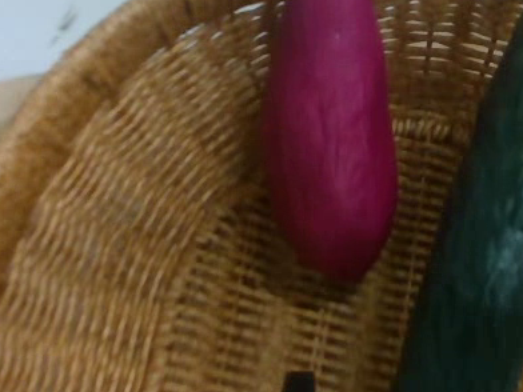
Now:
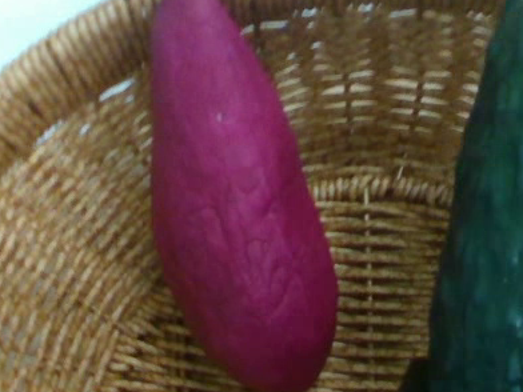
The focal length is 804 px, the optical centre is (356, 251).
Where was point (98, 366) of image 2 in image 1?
[183, 235]
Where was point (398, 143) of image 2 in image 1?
[463, 98]
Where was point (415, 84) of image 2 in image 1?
[487, 50]
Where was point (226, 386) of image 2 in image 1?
[287, 270]
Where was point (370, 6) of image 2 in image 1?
out of view
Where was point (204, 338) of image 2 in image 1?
[288, 213]
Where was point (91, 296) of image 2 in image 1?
[188, 178]
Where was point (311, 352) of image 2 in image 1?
[371, 243]
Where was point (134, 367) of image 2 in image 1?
[213, 242]
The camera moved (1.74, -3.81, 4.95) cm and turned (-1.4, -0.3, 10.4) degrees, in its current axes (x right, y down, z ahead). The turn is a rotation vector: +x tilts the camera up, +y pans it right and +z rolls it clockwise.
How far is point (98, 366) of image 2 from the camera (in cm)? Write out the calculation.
In image 1: (183, 235)
Lens distortion: small
Without the rotation = (183, 235) rotated by (1.4, 0.3, -10.4) degrees = (186, 247)
Parallax in y = 247 − 366 = -119 px
Pixels from centre = 247 − 251 = -4 px
Depth = (focal length × move down − pixels from centre × move ahead) ÷ parallax = (804 × (-3.81) − (-4) × 4.95) ÷ (-119) = (-3063.24 − (-19.8)) ÷ (-119) = -3043.44 ÷ (-119) = 25.6 cm
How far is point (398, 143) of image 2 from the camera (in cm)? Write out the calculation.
In image 1: (463, 98)
Lens distortion: small
Without the rotation = (463, 98) rotated by (1.4, 0.3, -10.4) degrees = (436, 60)
Parallax in y = 60 − 143 = -83 px
Pixels from centre = 60 − 251 = -191 px
Depth = (focal length × move down − pixels from centre × move ahead) ÷ parallax = (804 × (-3.81) − (-191) × 4.95) ÷ (-83) = (-3063.24 − (-945.45)) ÷ (-83) = -2117.79 ÷ (-83) = 25.5 cm
